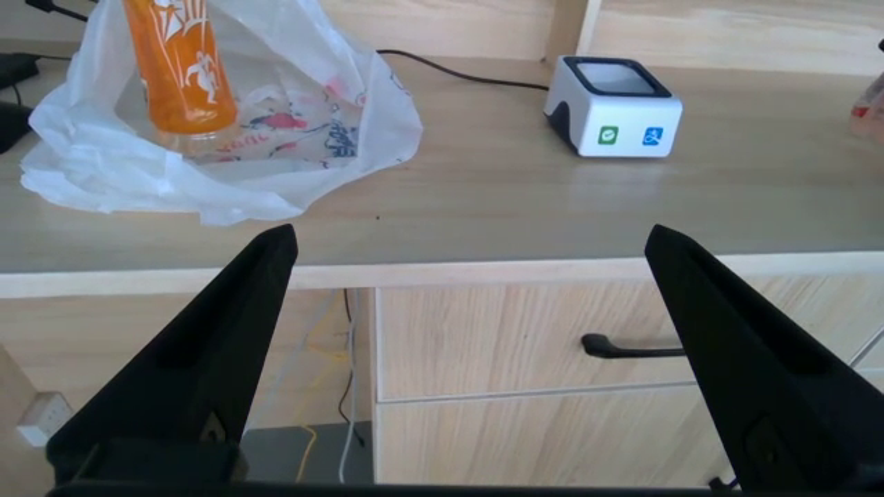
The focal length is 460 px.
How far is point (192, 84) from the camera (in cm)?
35.8
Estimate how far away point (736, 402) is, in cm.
9.1
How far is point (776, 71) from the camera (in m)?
0.747
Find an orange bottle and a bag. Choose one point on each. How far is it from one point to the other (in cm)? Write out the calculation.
Orange bottle: at (191, 104), depth ≈ 36.5 cm
Bag: at (329, 122), depth ≈ 44.0 cm
Offset across the image ≈ 9.4 cm
Depth offset = 44.0 - 36.5 = 7.5 cm
Total distance = √(offset across the image² + depth offset²) = √(9.4² + 7.5²) = 12.0 cm
